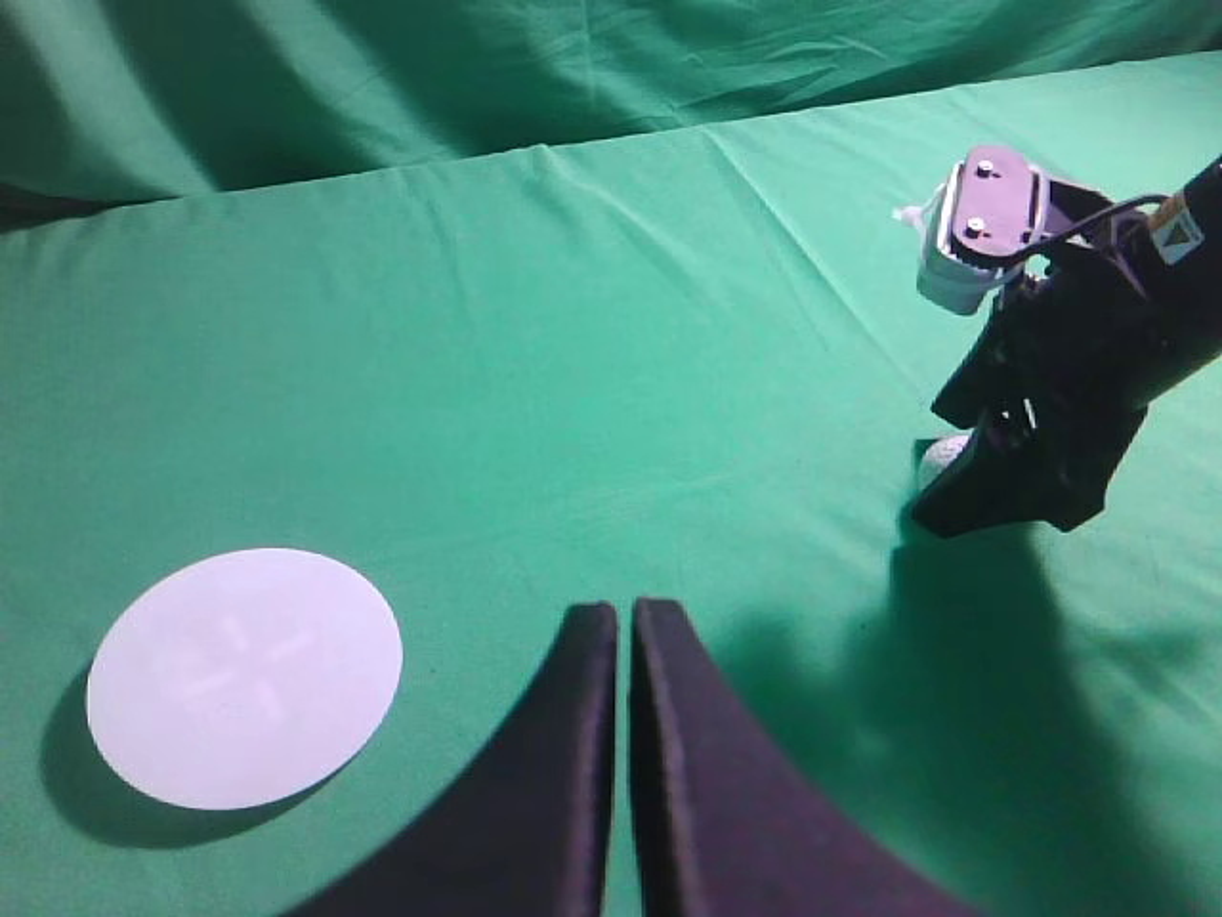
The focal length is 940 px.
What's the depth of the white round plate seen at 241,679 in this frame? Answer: approximately 38.0 centimetres
